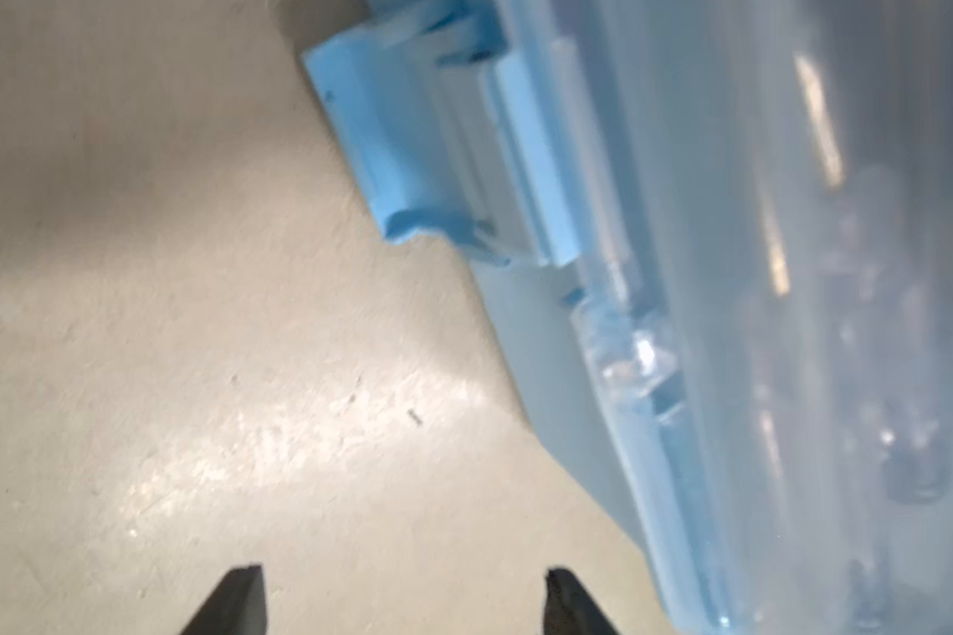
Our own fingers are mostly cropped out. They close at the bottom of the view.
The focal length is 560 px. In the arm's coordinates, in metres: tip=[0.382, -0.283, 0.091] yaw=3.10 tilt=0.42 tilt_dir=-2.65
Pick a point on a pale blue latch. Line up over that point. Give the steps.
Pale blue latch: pixel (494, 202)
Where the gripper would land: (302, 405)
Gap right in the image: about 0.022 m
Gap up in the image: about 0.061 m
Image right, in the arm's axes = (cos(yaw), sin(yaw)) = (cos(3.10), sin(3.10)) = (-0.999, 0.042)
Image up, in the arm's axes = (-sin(yaw), cos(yaw)) = (-0.042, -0.999)
Move = gap right * image right + gap up * image up = 0.022 * (-0.999, 0.042) + 0.061 * (-0.042, -0.999) = (-0.025, -0.060) m
New position = tip + move = (0.382, -0.283) + (-0.025, -0.060) = (0.357, -0.343) m
Distance to move = sqrt((-0.025)^2 + (-0.060)^2) = 0.065 m
Lined up to begin with (within 0.02 m)? 0.065 >= 0.02, so no
